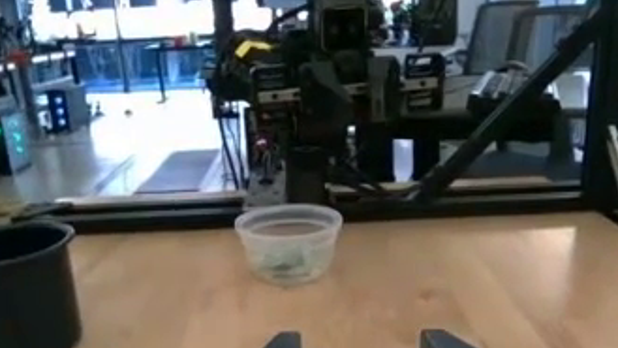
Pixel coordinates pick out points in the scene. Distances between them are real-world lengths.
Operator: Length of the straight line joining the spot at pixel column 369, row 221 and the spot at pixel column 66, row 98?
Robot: 4.57 meters
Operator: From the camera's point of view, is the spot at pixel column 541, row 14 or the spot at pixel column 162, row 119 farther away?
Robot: The spot at pixel column 162, row 119
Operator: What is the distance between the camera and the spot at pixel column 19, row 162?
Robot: 4.37 meters
